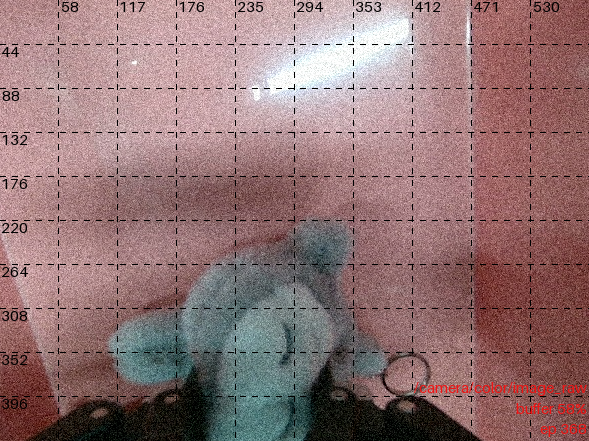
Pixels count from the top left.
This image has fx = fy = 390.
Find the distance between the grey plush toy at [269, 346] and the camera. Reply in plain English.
The depth of the grey plush toy at [269, 346] is 12.6 cm.

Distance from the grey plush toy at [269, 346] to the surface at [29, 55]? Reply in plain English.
A string stretched from the surface at [29, 55] to the grey plush toy at [269, 346] would measure 15.3 cm.

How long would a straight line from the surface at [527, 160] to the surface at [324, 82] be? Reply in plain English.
As the crow flies, the surface at [527, 160] to the surface at [324, 82] is 8.1 cm.

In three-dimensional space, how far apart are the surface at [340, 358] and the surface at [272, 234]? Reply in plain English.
The segment joining the surface at [340, 358] and the surface at [272, 234] has a length of 6.1 cm.

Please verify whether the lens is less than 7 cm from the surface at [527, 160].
nope

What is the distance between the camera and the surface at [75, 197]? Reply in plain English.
From the viewpoint of this photo, the surface at [75, 197] is 17.6 cm away.

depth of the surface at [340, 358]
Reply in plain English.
By my estimate, the surface at [340, 358] is 16.1 cm from the camera.

